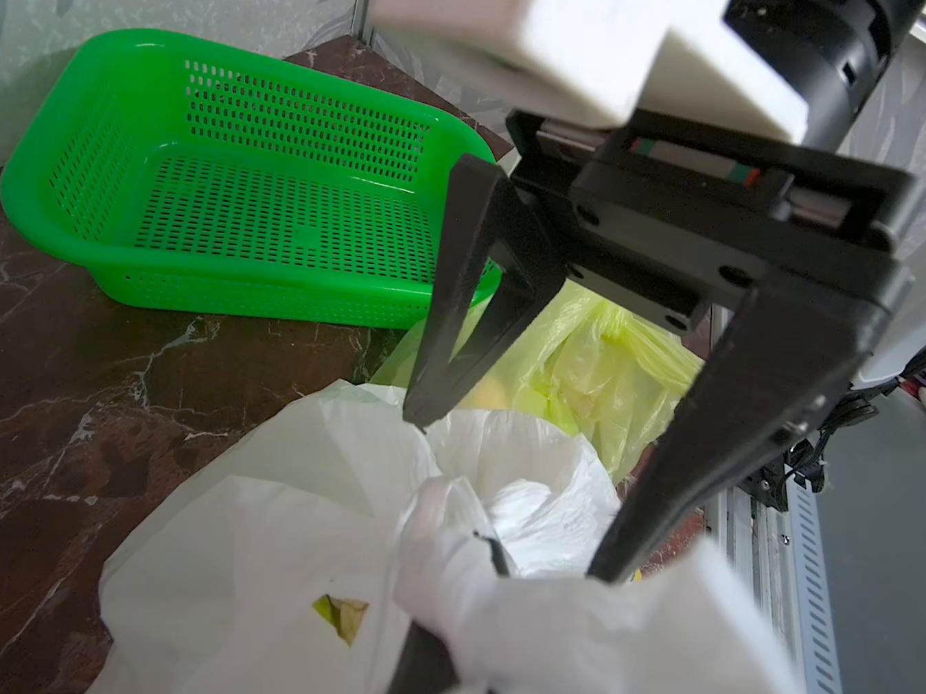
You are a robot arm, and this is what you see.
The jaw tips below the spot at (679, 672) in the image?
no
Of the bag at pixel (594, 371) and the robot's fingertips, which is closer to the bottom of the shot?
the robot's fingertips
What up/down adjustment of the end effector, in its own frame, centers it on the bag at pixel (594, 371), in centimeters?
down 13.6
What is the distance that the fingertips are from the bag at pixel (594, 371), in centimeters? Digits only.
31.0
